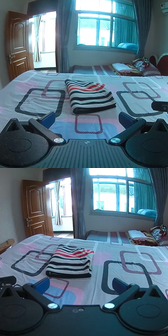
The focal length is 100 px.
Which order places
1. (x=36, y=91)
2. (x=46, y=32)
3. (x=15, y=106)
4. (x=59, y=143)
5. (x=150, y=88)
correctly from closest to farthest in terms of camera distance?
1. (x=59, y=143)
2. (x=15, y=106)
3. (x=36, y=91)
4. (x=150, y=88)
5. (x=46, y=32)

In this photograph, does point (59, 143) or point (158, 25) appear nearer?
point (59, 143)

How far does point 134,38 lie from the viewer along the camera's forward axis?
2442mm

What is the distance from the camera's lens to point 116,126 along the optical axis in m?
0.35

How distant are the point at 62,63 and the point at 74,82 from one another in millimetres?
1587

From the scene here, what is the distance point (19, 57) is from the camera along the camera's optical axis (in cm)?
168.1

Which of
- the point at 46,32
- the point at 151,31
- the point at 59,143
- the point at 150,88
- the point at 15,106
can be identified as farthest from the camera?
the point at 46,32

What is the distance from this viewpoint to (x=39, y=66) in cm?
344.0

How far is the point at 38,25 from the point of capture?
2985 mm

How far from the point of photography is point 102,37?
2.15 meters

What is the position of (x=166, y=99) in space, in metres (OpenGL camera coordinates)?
(0.613, -0.102, -0.516)

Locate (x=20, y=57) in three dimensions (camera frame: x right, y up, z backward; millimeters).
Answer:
(-1392, 610, -1748)

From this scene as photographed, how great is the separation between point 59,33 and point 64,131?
2.00m

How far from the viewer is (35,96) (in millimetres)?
517

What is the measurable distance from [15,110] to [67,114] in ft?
0.92

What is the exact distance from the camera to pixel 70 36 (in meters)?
1.97

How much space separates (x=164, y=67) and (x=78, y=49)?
80.29 inches

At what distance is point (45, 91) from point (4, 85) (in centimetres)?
154.4

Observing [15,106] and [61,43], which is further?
[61,43]

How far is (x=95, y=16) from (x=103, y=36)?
55.8 centimetres

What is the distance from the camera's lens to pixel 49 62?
3.57 metres

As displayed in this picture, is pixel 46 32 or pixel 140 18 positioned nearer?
pixel 140 18

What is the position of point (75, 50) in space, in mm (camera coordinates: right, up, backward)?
(-195, 770, -2102)
